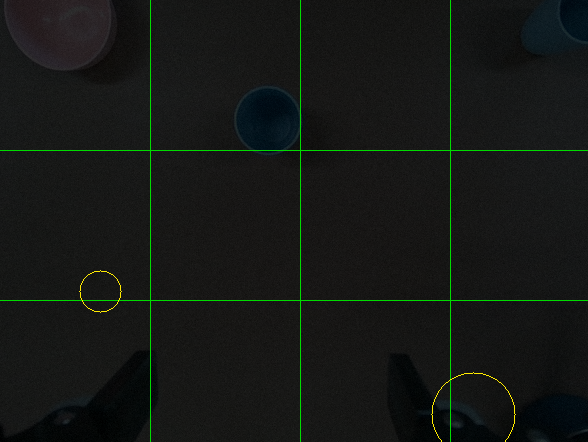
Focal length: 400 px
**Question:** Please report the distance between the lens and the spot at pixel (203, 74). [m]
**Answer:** 0.554 metres

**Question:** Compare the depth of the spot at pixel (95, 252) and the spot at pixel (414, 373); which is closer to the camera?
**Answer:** the spot at pixel (414, 373)

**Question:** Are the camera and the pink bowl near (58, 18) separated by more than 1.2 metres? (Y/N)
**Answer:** N

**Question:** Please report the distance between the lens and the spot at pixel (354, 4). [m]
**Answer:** 0.526 metres

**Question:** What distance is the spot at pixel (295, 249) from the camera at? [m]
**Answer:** 0.594 metres

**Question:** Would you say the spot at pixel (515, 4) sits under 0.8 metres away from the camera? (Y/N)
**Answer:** Y

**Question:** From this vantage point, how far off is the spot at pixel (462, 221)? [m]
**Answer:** 0.573 metres

